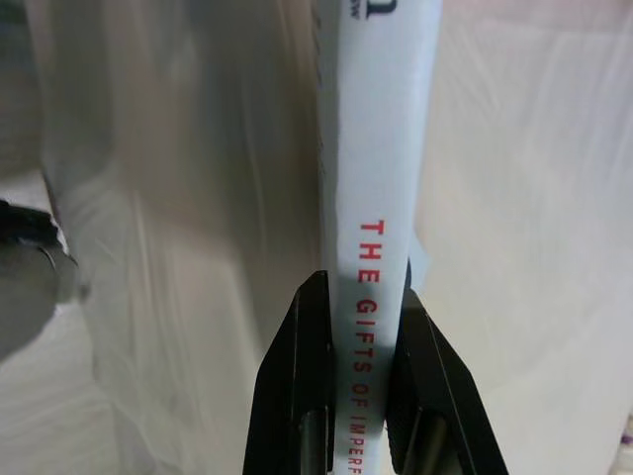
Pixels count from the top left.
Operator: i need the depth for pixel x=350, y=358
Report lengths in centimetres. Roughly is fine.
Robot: Maybe 7cm.
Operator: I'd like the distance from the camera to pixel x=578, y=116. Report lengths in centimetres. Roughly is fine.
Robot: 34cm or so.
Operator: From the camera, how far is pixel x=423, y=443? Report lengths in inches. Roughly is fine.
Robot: 3in, roughly.
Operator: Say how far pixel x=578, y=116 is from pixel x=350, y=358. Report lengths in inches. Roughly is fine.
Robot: About 14in.
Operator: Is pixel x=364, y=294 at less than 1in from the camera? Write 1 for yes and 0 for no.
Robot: 0
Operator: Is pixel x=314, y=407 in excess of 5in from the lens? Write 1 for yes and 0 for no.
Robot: 0
